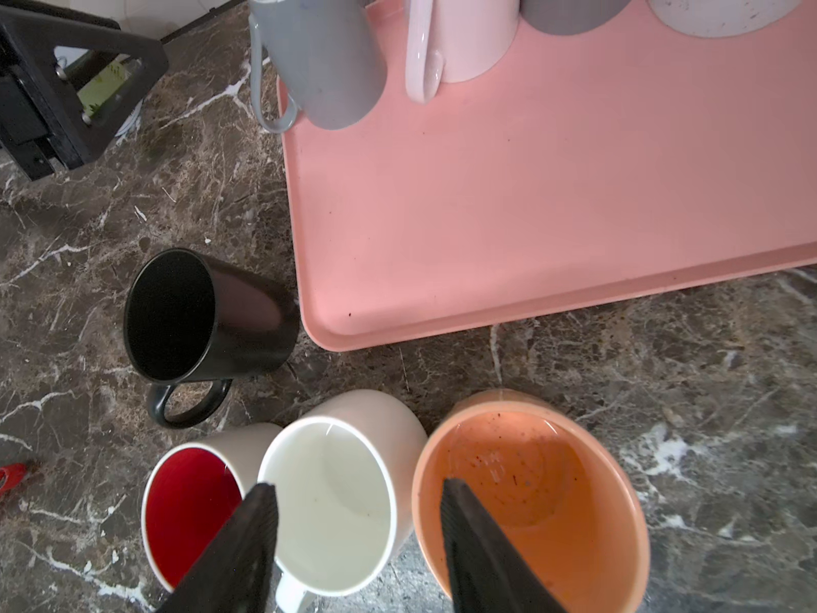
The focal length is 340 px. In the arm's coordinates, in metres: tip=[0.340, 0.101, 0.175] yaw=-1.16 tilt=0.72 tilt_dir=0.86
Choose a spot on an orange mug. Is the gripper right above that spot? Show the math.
Orange mug: pixel (542, 475)
Where the gripper would land: (438, 417)
Gap right in the image ≈ 0.062 m
Gap up in the image ≈ -0.029 m
Image right, in the arm's axes = (cos(yaw), sin(yaw)) = (cos(-1.16), sin(-1.16)) = (0.399, -0.917)
Image up, in the arm's axes = (-sin(yaw), cos(yaw)) = (0.917, 0.399)
Move = gap right × image right + gap up × image up = 0.062 × (0.399, -0.917) + (-0.029) × (0.917, 0.399) = (-0.002, -0.068) m
Target = tip + move = (0.340, 0.101) + (-0.002, -0.068) = (0.338, 0.033) m
Length of the move = √((-0.002)² + (-0.068)²) = 0.068 m
Lined up (within 0.02 m)? 0.068 ≥ 0.02, so no
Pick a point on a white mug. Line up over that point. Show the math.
White mug: pixel (337, 465)
Where the gripper would land: (438, 417)
Gap right in the image ≈ -0.076 m
Gap up in the image ≈ -0.036 m
Image right, in the arm's axes = (cos(yaw), sin(yaw)) = (cos(-1.16), sin(-1.16)) = (0.399, -0.917)
Image up, in the arm's axes = (-sin(yaw), cos(yaw)) = (0.917, 0.399)
Move = gap right × image right + gap up × image up = -0.076 × (0.399, -0.917) + (-0.036) × (0.917, 0.399) = (-0.063, 0.055) m
Target = tip + move = (0.340, 0.101) + (-0.063, 0.055) = (0.277, 0.156) m
Length of the move = √((-0.063)² + 0.055²) = 0.084 m
Lined up before the move (within 0.02 m)? 0.084 ≥ 0.02, so no
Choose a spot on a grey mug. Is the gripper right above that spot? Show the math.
Grey mug: pixel (317, 39)
Where the gripper would land: (438, 417)
Gap right in the image ≈ -0.058 m
Gap up in the image ≈ 0.233 m
Image right, in the arm's axes = (cos(yaw), sin(yaw)) = (cos(-1.16), sin(-1.16)) = (0.399, -0.917)
Image up, in the arm's axes = (-sin(yaw), cos(yaw)) = (0.917, 0.399)
Move = gap right × image right + gap up × image up = -0.058 × (0.399, -0.917) + 0.233 × (0.917, 0.399) = (0.191, 0.146) m
Target = tip + move = (0.340, 0.101) + (0.191, 0.146) = (0.531, 0.247) m
Length of the move = √(0.191² + 0.146²) = 0.240 m
Lined up (within 0.02 m)? 0.240 ≥ 0.02, so no
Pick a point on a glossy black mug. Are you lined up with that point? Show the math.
Glossy black mug: pixel (218, 299)
Where the gripper would land: (438, 417)
Gap right in the image ≈ -0.114 m
Gap up in the image ≈ 0.071 m
Image right, in the arm's axes = (cos(yaw), sin(yaw)) = (cos(-1.16), sin(-1.16)) = (0.399, -0.917)
Image up, in the arm's axes = (-sin(yaw), cos(yaw)) = (0.917, 0.399)
Move = gap right × image right + gap up × image up = -0.114 × (0.399, -0.917) + 0.071 × (0.917, 0.399) = (0.020, 0.133) m
Target = tip + move = (0.340, 0.101) + (0.020, 0.133) = (0.360, 0.234) m
Length of the move = √(0.020² + 0.133²) = 0.134 m
Lined up (within 0.02 m)? 0.134 ≥ 0.02, so no
